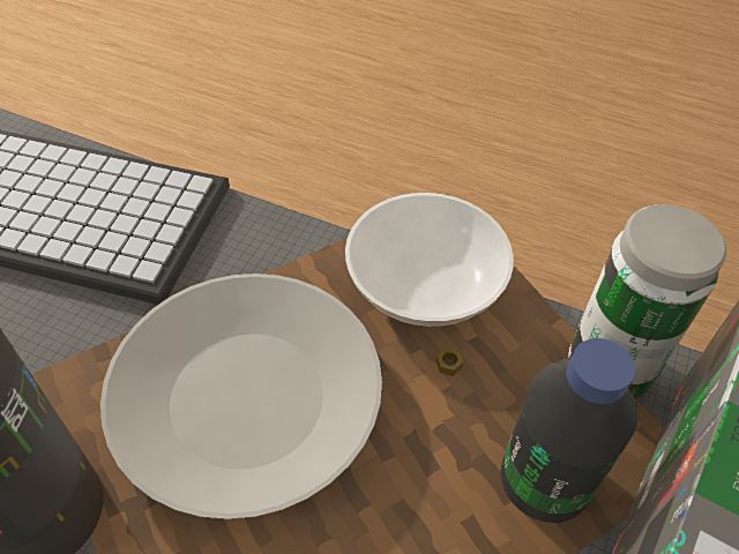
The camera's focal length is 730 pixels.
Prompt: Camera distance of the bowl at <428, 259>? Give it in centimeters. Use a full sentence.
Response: As far as I can tell, the bowl at <428, 259> is 57.0 cm from the camera.

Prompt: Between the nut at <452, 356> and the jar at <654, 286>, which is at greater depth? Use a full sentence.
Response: Between the jar at <654, 286> and the nut at <452, 356>, the one that lies farther from the camera is the nut.

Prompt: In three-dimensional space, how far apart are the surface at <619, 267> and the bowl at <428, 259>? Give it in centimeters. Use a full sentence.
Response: The surface at <619, 267> and the bowl at <428, 259> are 17.9 cm apart.

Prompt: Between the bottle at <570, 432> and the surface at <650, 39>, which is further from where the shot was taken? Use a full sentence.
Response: Ranking the surface at <650, 39> and the bottle at <570, 432> by depth, the farther comes out as the surface at <650, 39>.

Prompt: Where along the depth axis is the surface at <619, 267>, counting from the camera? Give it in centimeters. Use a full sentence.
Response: As far as I can tell, the surface at <619, 267> is 42.0 cm from the camera.

